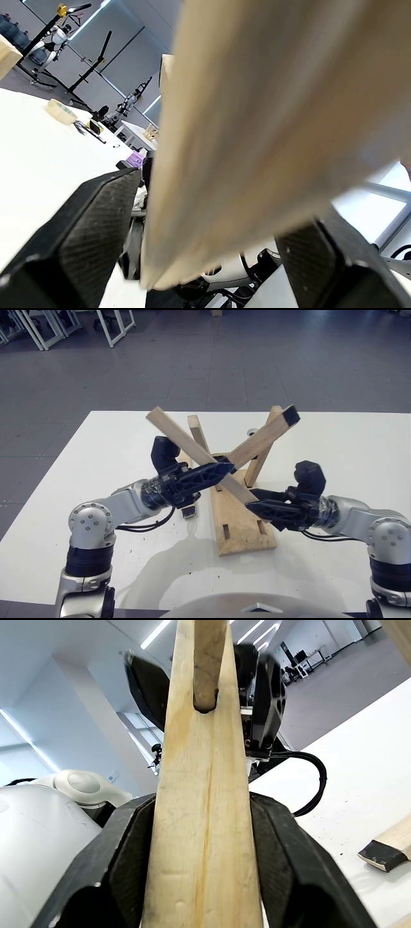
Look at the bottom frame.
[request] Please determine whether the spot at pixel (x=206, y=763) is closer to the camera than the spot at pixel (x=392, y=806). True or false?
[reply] True
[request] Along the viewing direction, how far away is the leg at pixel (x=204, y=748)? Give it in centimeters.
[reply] Approx. 9.1 centimeters
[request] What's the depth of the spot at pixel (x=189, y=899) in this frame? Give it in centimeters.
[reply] Approx. 6.5 centimeters
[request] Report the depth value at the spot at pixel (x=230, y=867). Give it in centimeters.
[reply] Approx. 7.0 centimeters
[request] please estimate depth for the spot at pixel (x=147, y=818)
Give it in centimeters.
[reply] Approx. 7.5 centimeters
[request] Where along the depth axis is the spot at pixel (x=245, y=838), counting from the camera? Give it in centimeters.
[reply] Approx. 7.4 centimeters
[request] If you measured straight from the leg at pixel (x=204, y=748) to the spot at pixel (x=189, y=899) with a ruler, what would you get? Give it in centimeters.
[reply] Approx. 6.1 centimeters
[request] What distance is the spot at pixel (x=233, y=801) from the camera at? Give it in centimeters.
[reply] Approx. 8.0 centimeters
